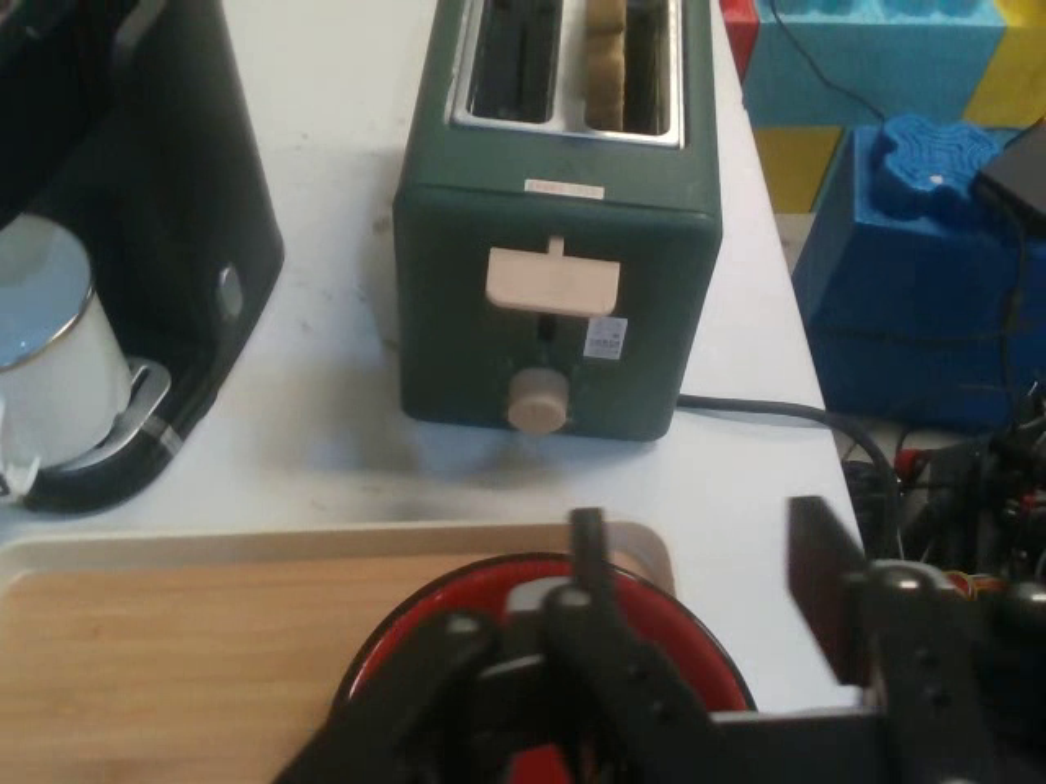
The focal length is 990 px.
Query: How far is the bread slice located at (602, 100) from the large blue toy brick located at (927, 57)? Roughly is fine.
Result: 94 cm
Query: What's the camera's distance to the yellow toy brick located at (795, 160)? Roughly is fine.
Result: 130 cm
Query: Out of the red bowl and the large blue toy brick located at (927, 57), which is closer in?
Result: the red bowl
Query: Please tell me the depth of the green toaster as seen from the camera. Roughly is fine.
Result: 37 cm
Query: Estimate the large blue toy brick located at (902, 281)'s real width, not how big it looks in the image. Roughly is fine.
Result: 23 cm
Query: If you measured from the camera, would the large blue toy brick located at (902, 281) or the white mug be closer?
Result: the white mug
